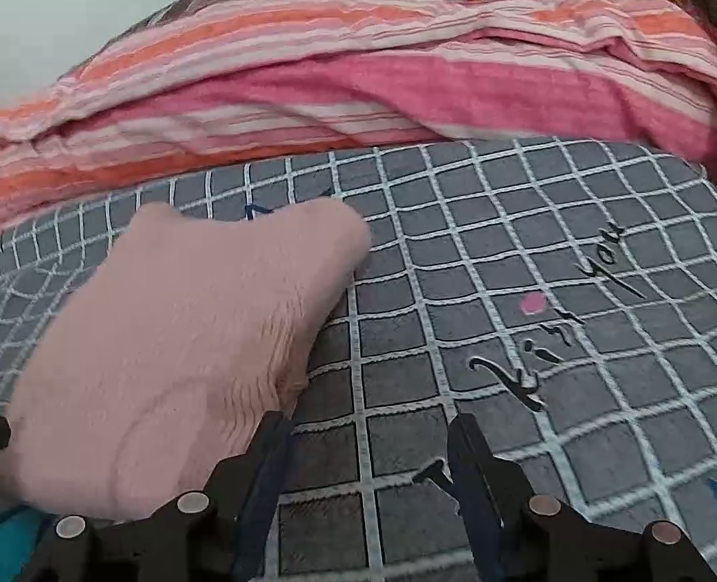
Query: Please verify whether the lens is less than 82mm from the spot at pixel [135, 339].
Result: no
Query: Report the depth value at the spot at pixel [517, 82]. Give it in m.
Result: about 0.36m
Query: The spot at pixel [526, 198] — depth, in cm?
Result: about 33cm
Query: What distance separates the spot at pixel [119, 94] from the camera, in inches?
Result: about 16in
